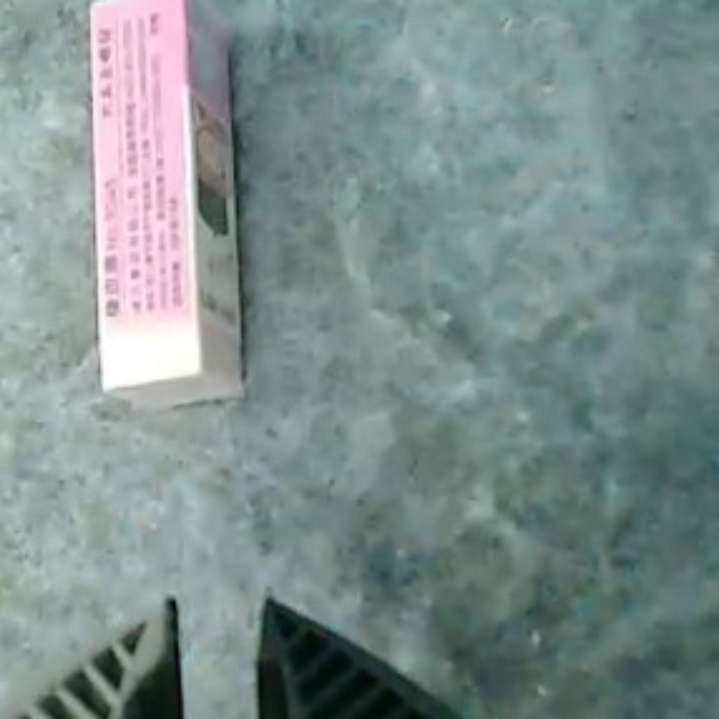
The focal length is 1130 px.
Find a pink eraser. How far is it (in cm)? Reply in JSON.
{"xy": [164, 192], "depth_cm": 15.0}
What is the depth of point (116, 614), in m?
0.158
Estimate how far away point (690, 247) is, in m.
0.138
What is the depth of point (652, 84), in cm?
14.2
